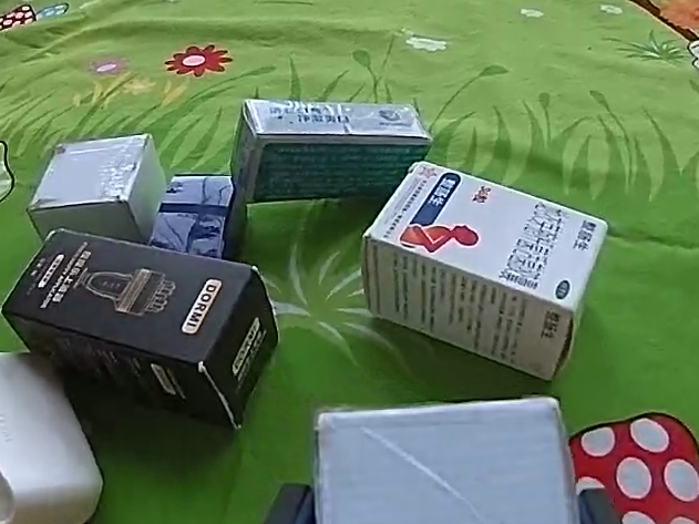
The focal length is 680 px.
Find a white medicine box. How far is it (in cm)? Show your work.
Location: (486, 265)
Edge pixels: (367, 231), (582, 303)
Apparent span = sqrt((582 - 367)^2 + (303 - 231)^2) = 227 px
True span ≈ 6.7 cm
Distance = focal length * true span / apparent span = 680 * 6.7 / 227 = 20.1 cm
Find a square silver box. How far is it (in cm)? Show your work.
Location: (446, 505)
Edge pixels: (315, 521), (578, 505)
Apparent span = sqrt((578 - 315)^2 + (521 - 505)^2) = 263 px
True span ≈ 4.3 cm
Distance = focal length * true span / apparent span = 680 * 4.3 / 263 = 11.1 cm
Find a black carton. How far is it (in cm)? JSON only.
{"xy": [145, 326], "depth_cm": 18.5}
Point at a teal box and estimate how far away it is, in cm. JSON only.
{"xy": [332, 151], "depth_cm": 23.6}
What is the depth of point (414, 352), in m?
0.228
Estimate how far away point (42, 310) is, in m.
0.188
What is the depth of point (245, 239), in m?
0.258
